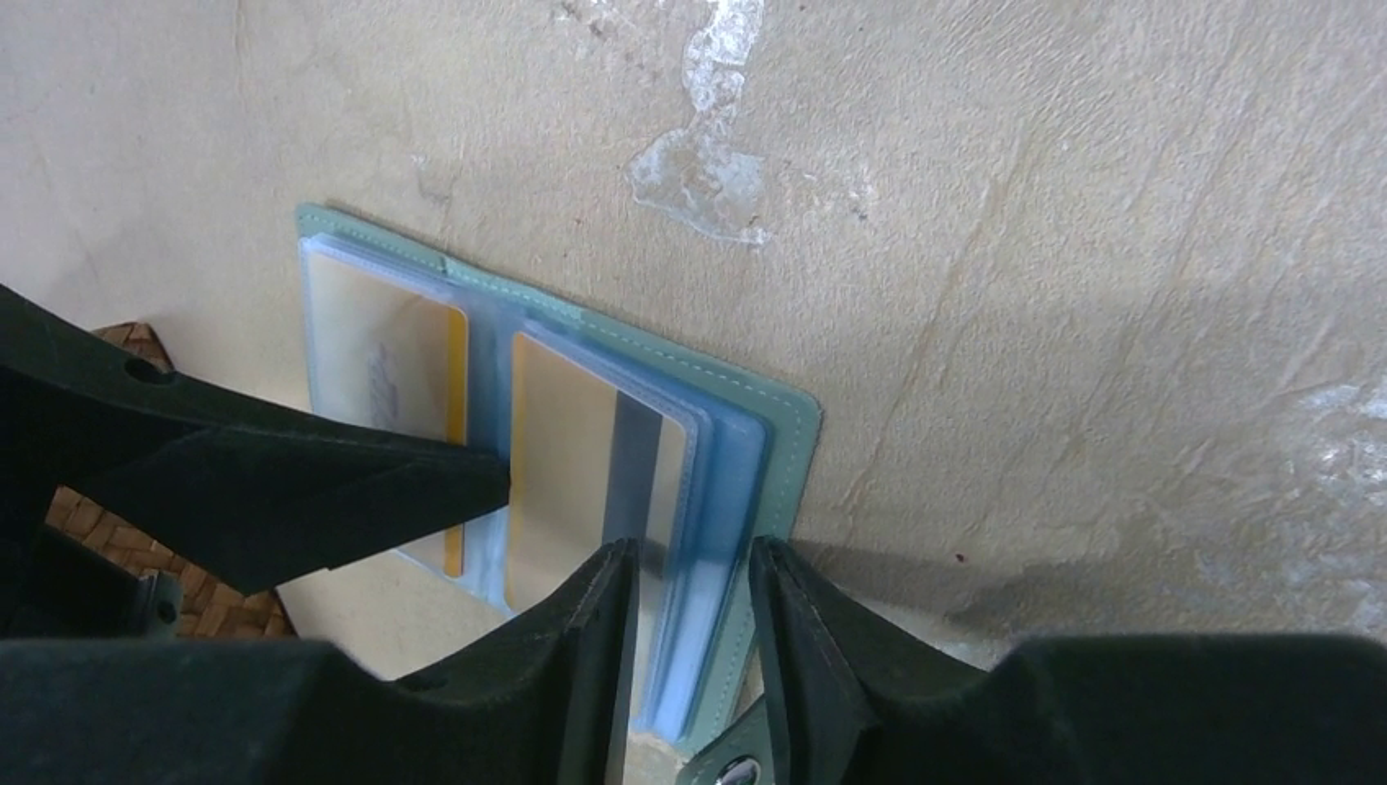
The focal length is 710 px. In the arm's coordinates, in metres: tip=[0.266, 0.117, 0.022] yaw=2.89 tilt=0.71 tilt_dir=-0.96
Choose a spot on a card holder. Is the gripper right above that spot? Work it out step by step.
Card holder: at (656, 442)
Where the gripper would land: (724, 551)
Offset right in the picture ≈ -0.016 m
Offset up in the picture ≈ 0.024 m
Picture right, in the arm's axes = (cos(yaw), sin(yaw)) = (cos(2.89), sin(2.89)) = (-0.969, 0.249)
Picture up, in the arm's axes = (-sin(yaw), cos(yaw)) = (-0.249, -0.969)
Move = offset right × picture right + offset up × picture up = -0.016 × (-0.969, 0.249) + 0.024 × (-0.249, -0.969) = (0.010, -0.027) m
Goal = tip + move = (0.266, 0.117) + (0.010, -0.027) = (0.276, 0.090) m
Length of the move = √(0.010² + (-0.027)²) = 0.029 m
Lined up (within 0.02 m)? 0.029 ≥ 0.02, so no
